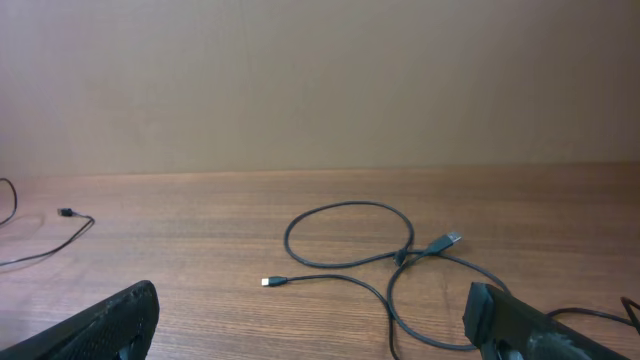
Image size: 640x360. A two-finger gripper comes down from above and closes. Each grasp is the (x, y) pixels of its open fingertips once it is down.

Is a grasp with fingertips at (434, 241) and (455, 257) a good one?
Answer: Yes

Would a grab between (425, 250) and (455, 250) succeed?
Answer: No

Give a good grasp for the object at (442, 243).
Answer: [[425, 237], [459, 265]]

